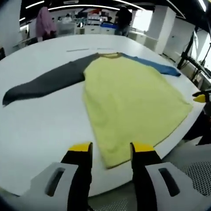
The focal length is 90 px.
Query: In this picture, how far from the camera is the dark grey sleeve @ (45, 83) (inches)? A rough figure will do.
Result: Roughly 9 inches.
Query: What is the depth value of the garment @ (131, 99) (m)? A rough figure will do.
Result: About 0.24 meters from the camera.
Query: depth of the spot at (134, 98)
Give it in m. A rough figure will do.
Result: 0.24 meters, roughly.
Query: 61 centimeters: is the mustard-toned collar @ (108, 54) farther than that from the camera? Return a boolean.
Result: false
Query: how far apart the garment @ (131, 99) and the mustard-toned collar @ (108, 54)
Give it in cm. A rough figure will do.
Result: roughly 29 centimeters
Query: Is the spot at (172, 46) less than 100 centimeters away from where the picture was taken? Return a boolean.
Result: false
